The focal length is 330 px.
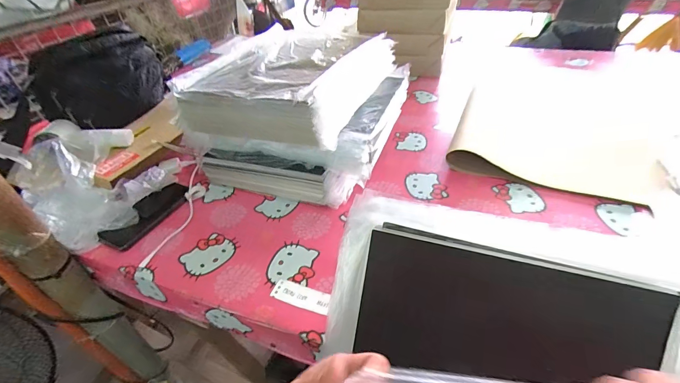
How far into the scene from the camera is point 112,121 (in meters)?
0.709

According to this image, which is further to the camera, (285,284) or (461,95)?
(461,95)

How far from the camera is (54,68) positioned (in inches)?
24.54

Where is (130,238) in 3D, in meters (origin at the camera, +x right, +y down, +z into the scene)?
(-0.351, 0.079, 0.553)

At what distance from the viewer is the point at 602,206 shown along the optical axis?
0.552 metres

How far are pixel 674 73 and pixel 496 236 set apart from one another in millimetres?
1035

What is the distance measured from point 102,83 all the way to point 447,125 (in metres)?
0.759

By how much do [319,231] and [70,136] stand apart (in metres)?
0.488

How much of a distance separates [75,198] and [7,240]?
0.115 m

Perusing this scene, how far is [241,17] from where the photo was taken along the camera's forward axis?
1562mm

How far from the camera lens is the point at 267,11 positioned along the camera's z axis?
1.761m

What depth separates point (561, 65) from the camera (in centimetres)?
103.1

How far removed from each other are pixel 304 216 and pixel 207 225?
16.9 cm

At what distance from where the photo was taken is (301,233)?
1.825 feet

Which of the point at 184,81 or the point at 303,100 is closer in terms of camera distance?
the point at 303,100

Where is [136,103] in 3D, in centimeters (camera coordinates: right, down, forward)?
(-45.9, -19.8, 74.6)

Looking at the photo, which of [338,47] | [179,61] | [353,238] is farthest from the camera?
[179,61]

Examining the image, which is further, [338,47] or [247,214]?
[338,47]

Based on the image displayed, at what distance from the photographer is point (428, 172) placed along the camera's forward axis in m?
0.654

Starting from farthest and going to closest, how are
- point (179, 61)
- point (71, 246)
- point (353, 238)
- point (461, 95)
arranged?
1. point (179, 61)
2. point (461, 95)
3. point (71, 246)
4. point (353, 238)

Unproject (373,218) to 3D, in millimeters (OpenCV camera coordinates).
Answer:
(36, 28, 351)

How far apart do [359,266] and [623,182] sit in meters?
0.532

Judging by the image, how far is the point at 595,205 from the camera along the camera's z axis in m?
0.556
